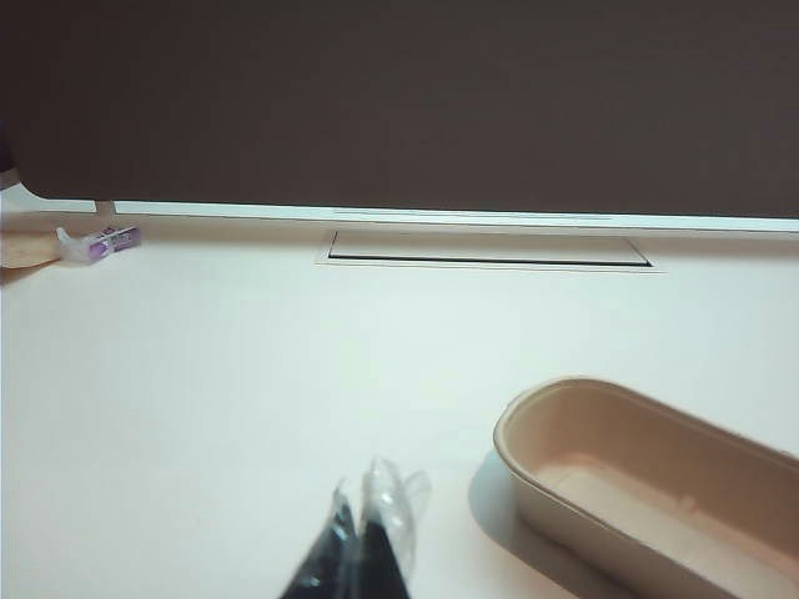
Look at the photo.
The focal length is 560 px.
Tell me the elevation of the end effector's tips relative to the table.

17.1 centimeters

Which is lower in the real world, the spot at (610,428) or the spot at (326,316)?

The spot at (326,316)

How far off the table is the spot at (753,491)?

2.7 centimeters

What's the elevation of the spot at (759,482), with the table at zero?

3.3 centimeters

